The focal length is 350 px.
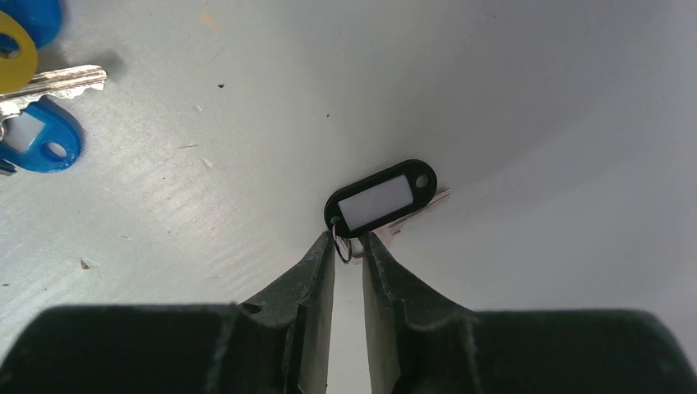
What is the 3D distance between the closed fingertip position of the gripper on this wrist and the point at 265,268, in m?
0.04

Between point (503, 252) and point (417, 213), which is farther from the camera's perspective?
point (503, 252)

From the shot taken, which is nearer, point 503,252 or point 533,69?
point 533,69

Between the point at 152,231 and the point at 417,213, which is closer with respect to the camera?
the point at 152,231

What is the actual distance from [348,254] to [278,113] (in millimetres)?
69

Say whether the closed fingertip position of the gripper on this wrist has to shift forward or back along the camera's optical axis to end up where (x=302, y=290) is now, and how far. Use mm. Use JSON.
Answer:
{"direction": "back", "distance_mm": 65}

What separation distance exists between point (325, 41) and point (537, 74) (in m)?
0.08

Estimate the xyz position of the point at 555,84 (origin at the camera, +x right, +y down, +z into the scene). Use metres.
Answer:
(0.082, -0.046, 0.142)

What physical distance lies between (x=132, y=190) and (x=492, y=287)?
0.573 feet

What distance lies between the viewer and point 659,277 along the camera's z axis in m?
0.22

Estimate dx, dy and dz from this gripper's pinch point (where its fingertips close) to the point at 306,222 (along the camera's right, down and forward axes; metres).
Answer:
(-0.016, -0.007, -0.005)

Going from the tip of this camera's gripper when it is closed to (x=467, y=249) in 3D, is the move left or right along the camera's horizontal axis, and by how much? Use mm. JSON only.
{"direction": "right", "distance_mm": 58}

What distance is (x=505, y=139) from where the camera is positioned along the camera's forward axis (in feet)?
0.49

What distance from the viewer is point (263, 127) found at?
0.404 feet

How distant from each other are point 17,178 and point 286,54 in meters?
0.10

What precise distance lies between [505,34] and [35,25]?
0.14 metres

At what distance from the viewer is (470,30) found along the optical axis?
12.4cm

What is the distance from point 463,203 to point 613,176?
81 millimetres

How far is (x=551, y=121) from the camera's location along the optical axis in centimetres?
15.0

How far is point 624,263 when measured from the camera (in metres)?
0.21

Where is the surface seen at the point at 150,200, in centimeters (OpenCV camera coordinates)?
(-7.2, 0.1, 12.6)

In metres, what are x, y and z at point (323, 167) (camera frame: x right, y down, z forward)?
(-0.011, -0.012, 0.135)

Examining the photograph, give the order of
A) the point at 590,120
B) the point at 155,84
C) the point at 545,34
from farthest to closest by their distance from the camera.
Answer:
the point at 590,120 > the point at 545,34 > the point at 155,84

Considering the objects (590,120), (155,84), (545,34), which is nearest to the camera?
(155,84)

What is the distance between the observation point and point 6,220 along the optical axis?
0.12m

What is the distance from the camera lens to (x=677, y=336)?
10.36 inches

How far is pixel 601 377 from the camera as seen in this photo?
0.098ft
